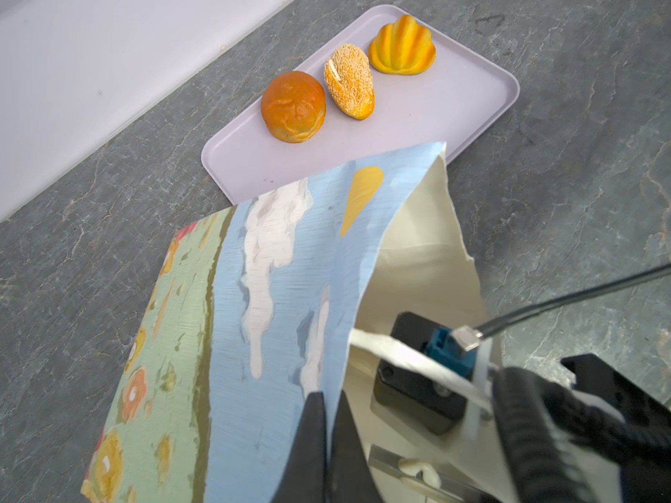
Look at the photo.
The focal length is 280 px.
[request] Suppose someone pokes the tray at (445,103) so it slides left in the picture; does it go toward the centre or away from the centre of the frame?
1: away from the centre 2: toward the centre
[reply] 2
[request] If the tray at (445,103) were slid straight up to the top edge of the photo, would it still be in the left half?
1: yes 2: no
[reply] 2
